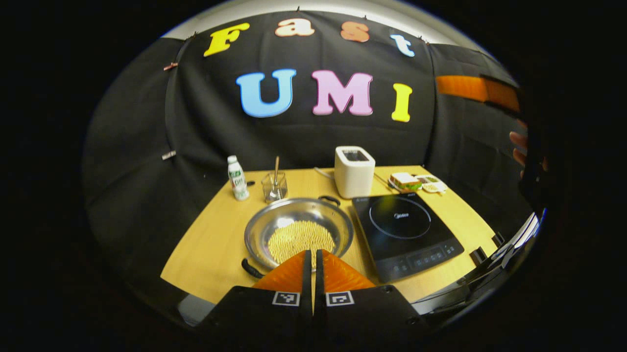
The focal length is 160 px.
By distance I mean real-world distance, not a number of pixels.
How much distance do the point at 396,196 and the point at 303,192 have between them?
39.2 centimetres

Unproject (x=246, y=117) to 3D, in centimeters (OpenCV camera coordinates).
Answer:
(-40.5, -40.4, 78.4)

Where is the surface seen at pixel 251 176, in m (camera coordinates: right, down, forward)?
(-0.377, -0.020, 0.860)

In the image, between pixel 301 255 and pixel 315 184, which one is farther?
pixel 315 184

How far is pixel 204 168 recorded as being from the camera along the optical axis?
0.82m

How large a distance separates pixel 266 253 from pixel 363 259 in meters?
0.25

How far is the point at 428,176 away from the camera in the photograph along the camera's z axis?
0.70m

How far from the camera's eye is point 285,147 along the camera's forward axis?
0.92 m

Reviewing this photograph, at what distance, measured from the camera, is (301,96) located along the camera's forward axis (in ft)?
2.52

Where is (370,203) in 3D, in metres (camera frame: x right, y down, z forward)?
(0.176, 0.090, 0.494)

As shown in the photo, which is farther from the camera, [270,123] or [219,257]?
[270,123]

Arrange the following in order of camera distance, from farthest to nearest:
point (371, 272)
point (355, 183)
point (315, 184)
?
point (315, 184), point (355, 183), point (371, 272)

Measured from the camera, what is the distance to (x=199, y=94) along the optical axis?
0.60 metres

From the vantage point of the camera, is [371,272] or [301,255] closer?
[301,255]

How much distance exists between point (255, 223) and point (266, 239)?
60mm

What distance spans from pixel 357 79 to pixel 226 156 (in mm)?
951

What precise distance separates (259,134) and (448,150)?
132.0 centimetres

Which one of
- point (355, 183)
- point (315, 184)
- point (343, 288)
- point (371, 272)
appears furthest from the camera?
point (315, 184)

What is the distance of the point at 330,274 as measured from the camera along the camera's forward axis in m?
0.10

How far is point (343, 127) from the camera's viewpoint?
2.958 feet

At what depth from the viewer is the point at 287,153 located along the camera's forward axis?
94.3 centimetres

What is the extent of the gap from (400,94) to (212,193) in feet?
4.82

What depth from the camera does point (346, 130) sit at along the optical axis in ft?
2.99
